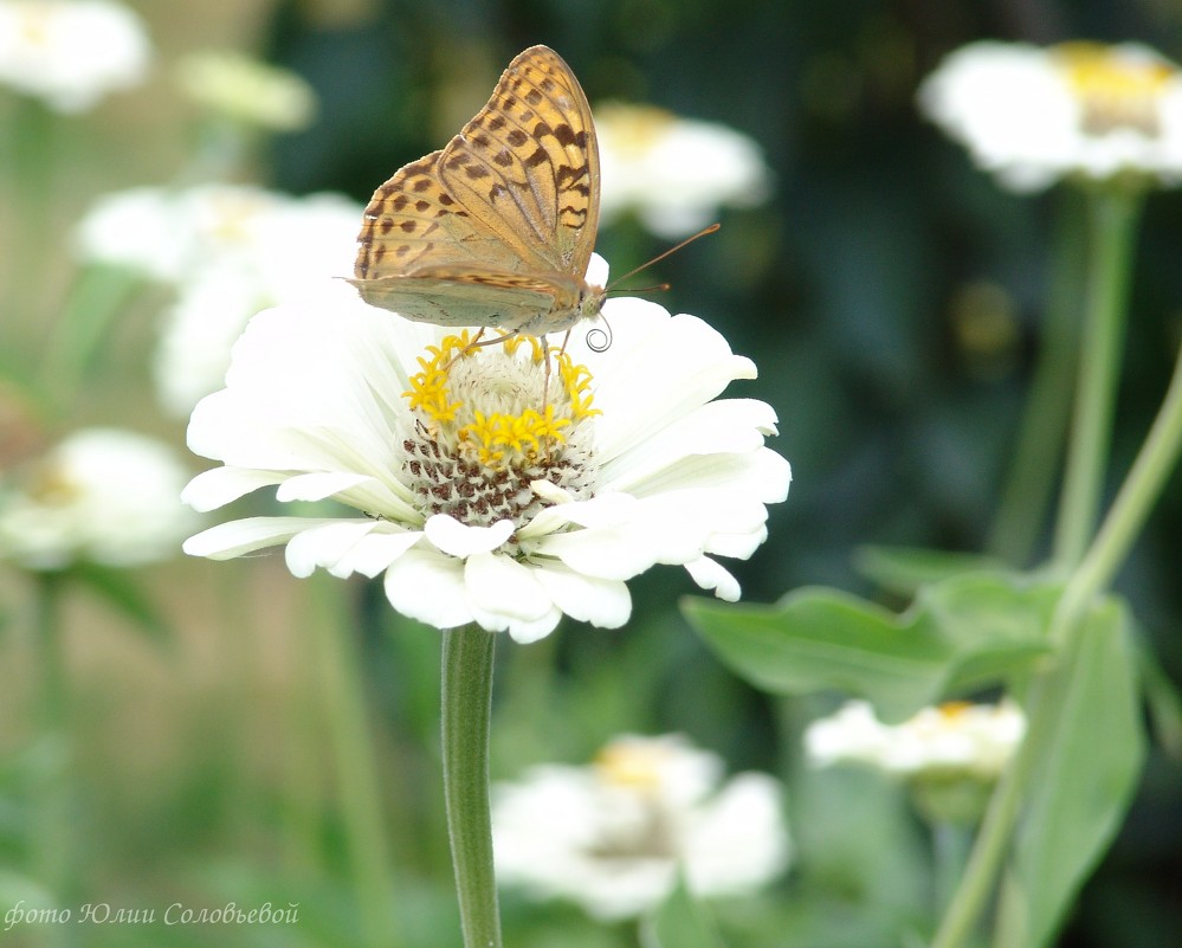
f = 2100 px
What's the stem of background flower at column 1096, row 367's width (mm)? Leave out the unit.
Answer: 7
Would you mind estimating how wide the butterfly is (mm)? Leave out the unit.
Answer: 33
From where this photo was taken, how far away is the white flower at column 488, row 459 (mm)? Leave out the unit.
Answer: 298
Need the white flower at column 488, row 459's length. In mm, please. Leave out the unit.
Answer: 82
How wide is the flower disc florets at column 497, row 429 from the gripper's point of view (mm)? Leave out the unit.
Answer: 28
